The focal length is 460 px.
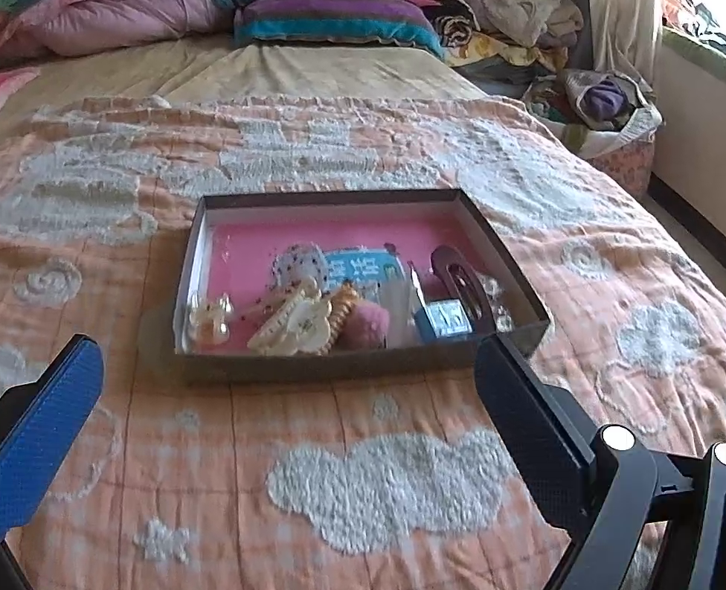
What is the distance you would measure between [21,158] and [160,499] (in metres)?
0.598

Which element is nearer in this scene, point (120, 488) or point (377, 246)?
point (120, 488)

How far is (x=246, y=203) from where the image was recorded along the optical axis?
48.1 centimetres

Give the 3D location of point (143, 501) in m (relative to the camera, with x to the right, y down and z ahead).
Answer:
(-0.135, 0.143, 0.256)

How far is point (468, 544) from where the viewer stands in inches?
10.69

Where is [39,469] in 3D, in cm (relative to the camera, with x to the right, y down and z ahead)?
(-6.2, 3.9, 7.0)

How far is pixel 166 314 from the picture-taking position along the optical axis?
0.376 m

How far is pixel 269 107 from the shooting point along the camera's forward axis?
0.747 m

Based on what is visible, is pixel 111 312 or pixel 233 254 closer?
pixel 111 312

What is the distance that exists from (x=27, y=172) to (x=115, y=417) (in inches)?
18.04

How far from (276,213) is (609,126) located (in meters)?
1.426

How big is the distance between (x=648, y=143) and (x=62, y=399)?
1785 millimetres

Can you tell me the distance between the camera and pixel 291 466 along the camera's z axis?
29.6cm

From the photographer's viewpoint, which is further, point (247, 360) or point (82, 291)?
point (82, 291)

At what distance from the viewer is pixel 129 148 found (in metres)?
0.585

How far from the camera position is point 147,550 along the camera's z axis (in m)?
0.234

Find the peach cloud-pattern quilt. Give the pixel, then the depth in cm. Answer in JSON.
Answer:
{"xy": [361, 493], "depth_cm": 29.3}

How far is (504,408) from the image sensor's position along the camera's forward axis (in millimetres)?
105
